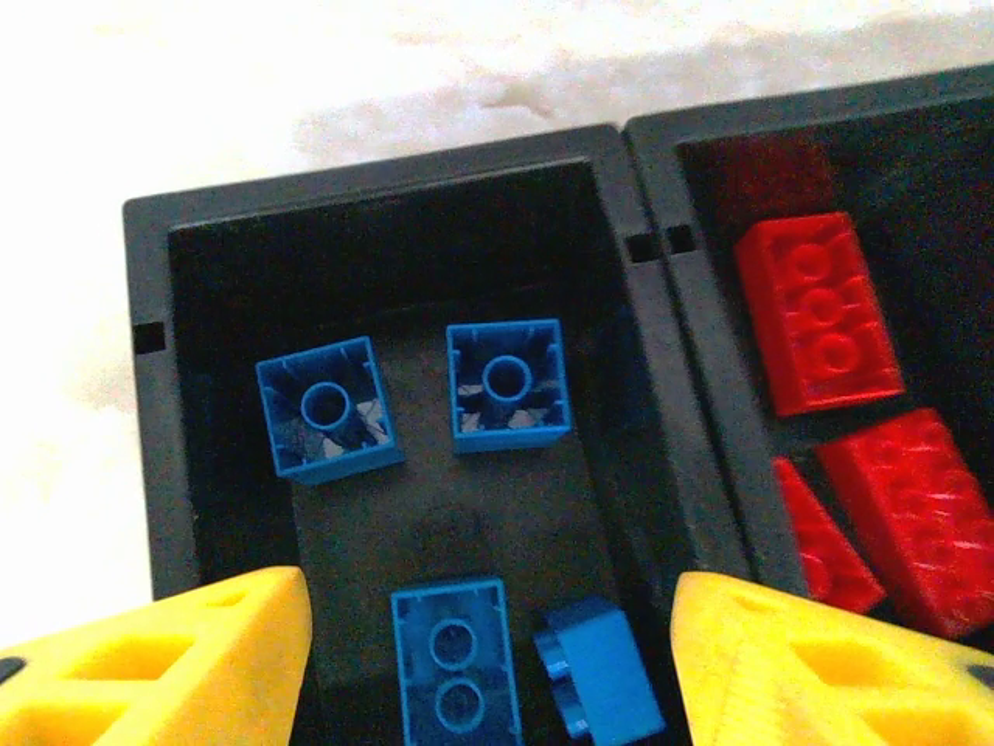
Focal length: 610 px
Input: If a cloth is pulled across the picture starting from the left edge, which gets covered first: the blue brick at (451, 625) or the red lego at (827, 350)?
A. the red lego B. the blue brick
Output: B
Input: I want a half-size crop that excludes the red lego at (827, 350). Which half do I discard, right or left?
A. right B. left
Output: A
